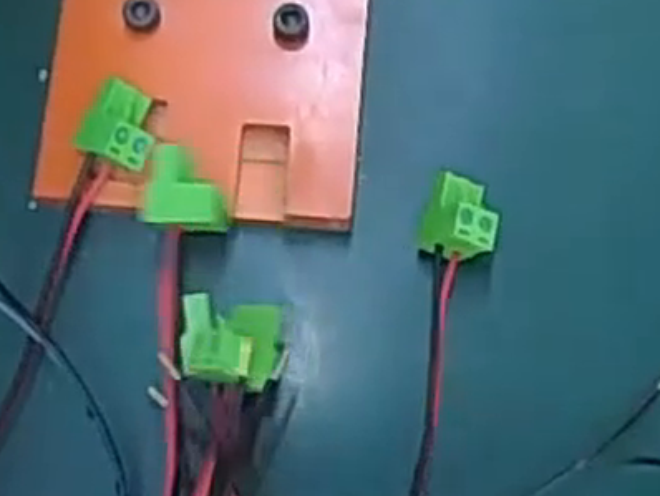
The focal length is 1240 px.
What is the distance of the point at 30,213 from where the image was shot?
287 millimetres

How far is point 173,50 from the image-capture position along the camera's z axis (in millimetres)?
288

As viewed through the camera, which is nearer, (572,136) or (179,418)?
(179,418)

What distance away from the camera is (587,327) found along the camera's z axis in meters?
0.28

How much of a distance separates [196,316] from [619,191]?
104mm

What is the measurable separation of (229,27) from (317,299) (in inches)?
2.65

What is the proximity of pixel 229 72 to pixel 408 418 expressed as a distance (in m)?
0.09

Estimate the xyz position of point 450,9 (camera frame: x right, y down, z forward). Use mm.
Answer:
(30, -59, 303)

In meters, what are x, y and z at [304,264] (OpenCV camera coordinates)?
(-0.006, 0.004, 0.288)

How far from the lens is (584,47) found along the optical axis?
0.30 m

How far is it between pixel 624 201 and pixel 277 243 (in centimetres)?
8.2

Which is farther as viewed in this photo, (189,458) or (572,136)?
(572,136)

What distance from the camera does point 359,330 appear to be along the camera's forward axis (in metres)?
0.28

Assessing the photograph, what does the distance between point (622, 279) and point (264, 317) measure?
0.278 ft

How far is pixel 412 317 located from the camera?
0.28 m

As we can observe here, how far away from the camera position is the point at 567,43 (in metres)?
0.30

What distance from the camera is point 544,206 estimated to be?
29.1 centimetres

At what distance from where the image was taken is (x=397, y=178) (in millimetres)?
291

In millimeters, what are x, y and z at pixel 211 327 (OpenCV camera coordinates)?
(-26, 17, 270)
